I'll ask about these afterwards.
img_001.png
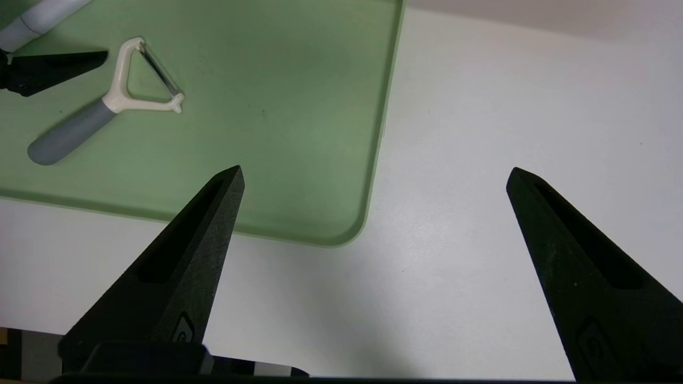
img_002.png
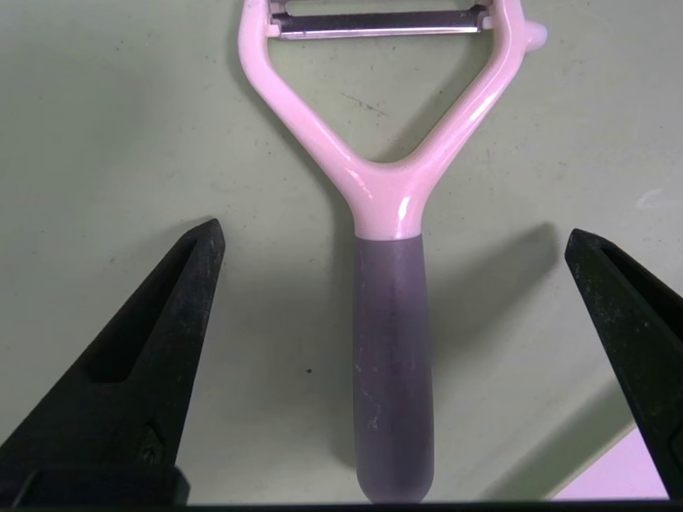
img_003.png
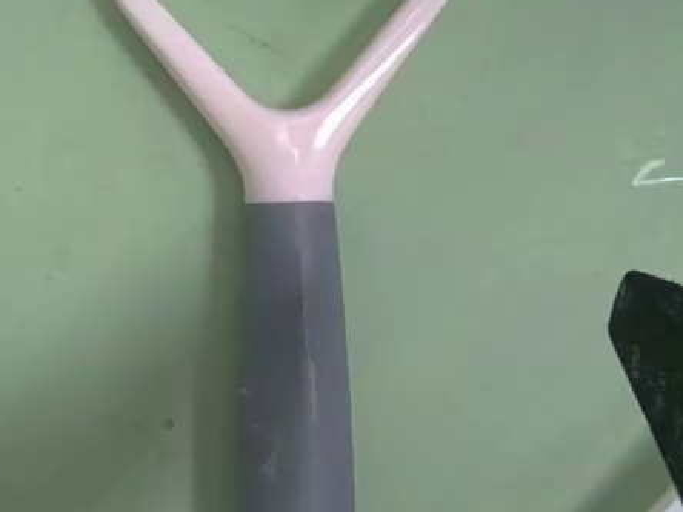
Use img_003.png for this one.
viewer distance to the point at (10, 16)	19.2 centimeters
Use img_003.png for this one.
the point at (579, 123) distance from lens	21.5 centimeters
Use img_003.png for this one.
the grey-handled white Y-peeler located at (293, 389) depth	19.0 centimeters
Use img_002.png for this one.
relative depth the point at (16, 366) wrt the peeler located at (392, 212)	2.7 centimeters
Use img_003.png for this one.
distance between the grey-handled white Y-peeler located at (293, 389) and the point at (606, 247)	7.4 centimeters
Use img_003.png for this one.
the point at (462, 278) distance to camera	21.3 centimeters
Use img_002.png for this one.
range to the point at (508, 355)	14.1 centimeters
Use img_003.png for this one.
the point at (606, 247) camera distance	21.8 centimeters
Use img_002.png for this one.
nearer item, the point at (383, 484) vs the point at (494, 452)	the point at (383, 484)
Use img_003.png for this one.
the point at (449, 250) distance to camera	21.2 centimeters
